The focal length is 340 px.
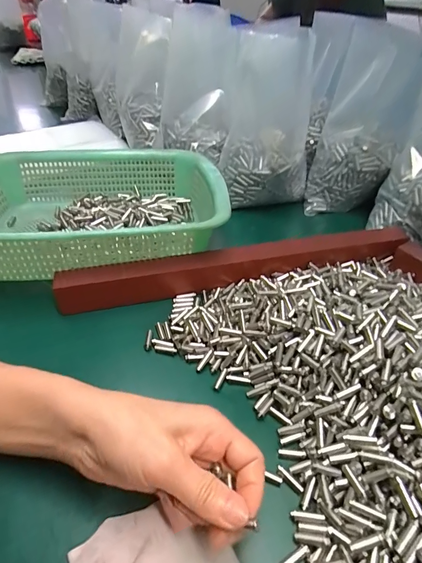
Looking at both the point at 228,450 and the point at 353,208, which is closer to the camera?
the point at 228,450

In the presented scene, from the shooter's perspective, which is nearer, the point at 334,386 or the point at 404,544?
the point at 404,544

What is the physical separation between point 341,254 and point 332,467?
244 mm

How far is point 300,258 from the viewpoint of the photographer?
0.391 meters

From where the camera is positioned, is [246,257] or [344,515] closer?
[344,515]

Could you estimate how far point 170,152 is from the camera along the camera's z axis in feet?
1.641

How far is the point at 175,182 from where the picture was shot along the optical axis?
1.686 ft

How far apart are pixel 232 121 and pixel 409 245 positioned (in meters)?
0.326

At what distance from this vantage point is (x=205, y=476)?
0.595 feet

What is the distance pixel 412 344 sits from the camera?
0.264m

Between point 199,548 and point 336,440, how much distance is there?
0.112m

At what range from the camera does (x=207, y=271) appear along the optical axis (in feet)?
1.195

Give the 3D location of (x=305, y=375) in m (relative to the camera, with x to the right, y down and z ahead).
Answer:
(0.077, 0.076, 0.279)

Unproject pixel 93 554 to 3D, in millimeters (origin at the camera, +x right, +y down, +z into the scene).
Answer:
(-69, 161, 203)

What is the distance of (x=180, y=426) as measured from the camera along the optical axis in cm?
20.0

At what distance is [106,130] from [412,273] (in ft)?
2.053

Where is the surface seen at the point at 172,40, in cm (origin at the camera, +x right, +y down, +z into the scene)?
(-5.6, -35.0, 50.1)

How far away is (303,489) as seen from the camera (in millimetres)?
232

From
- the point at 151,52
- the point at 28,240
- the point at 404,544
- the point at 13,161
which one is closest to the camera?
the point at 404,544

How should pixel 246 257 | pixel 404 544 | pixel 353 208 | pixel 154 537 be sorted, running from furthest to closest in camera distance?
pixel 353 208, pixel 246 257, pixel 154 537, pixel 404 544

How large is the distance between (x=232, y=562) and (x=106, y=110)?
765 millimetres

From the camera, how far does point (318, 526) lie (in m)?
0.215

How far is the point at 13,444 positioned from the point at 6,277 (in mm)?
192
